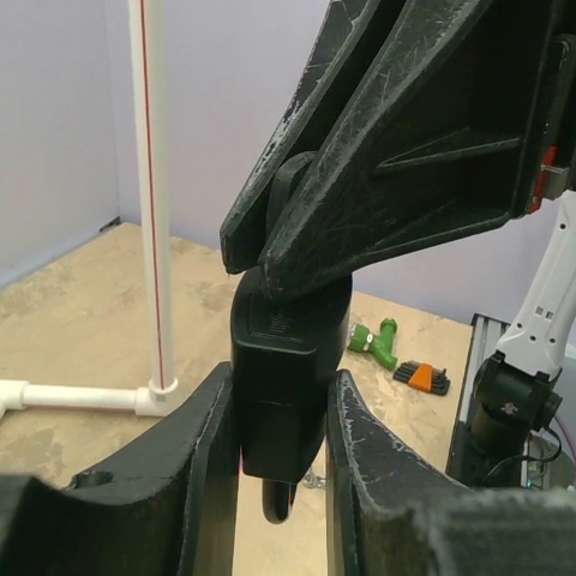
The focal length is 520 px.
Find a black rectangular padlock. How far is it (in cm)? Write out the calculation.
Pixel: (288, 335)
Endpoints: (231, 371), (333, 381)
Size in the image = √((333 - 231)² + (381 - 371)²) = 102 px
True size ≈ 2.4 cm
Depth = focal length × true size / size in the image = 520 × 2.4 / 102 = 12.2 cm
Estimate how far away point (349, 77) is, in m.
0.124
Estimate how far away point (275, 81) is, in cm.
82.9
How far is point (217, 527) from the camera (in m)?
0.094
